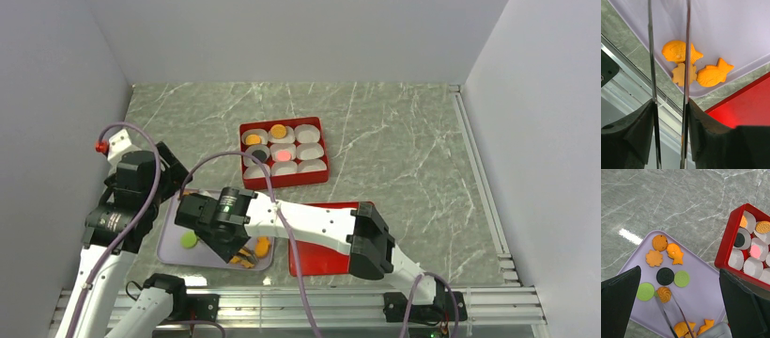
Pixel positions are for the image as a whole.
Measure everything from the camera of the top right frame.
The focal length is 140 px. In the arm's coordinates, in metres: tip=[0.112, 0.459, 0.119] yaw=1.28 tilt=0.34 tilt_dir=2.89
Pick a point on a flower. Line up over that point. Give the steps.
Flower: pixel (682, 75)
Going straight down, the gripper lands at: (674, 68)
Error right in the picture ≈ 0.014 m
Error up in the picture ≈ -0.012 m
Picture right, in the arm's axes = (cos(yaw), sin(yaw)) = (cos(1.28), sin(1.28)) = (0.287, 0.958)
Picture up, in the arm's axes = (-sin(yaw), cos(yaw)) = (-0.958, 0.287)
Move = error right × picture right + error up × picture up = 0.014 × (0.287, 0.958) + (-0.012) × (-0.958, 0.287) = (0.016, 0.010) m
Target = tip + move = (0.112, 0.459) + (0.016, 0.010) = (0.128, 0.469) m
Distance to move = √(0.016² + 0.010²) = 0.019 m
Lined up to begin with (within 0.02 m)? 0.019 < 0.02, so yes
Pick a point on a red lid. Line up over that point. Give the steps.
Red lid: pixel (762, 102)
Going straight down, the gripper lands at: (674, 68)
Error right in the picture ≈ 0.176 m
Error up in the picture ≈ -0.082 m
Picture right, in the arm's axes = (cos(yaw), sin(yaw)) = (cos(1.28), sin(1.28)) = (0.287, 0.958)
Picture up, in the arm's axes = (-sin(yaw), cos(yaw)) = (-0.958, 0.287)
Move = error right × picture right + error up × picture up = 0.176 × (0.287, 0.958) + (-0.082) × (-0.958, 0.287) = (0.129, 0.145) m
Target = tip + move = (0.112, 0.459) + (0.129, 0.145) = (0.241, 0.604) m
Distance to move = √(0.129² + 0.145²) = 0.194 m
Lined up to begin with (within 0.02 m)? 0.194 ≥ 0.02, so no
